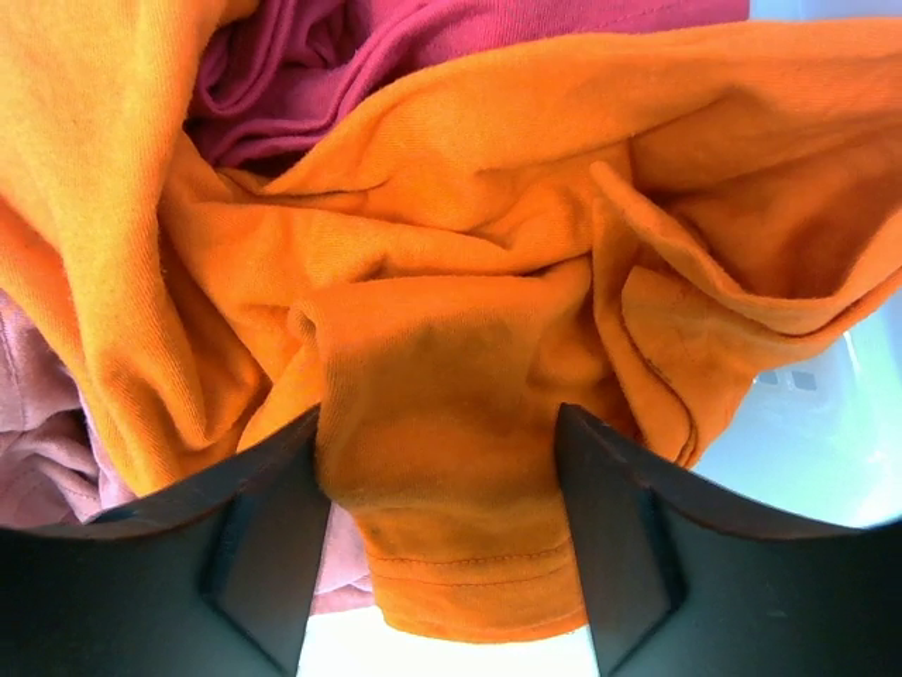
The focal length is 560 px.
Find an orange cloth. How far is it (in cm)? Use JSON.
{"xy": [615, 224], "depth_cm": 13.3}
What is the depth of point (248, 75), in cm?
12.6
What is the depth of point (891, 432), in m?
0.150
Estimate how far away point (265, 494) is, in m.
0.092
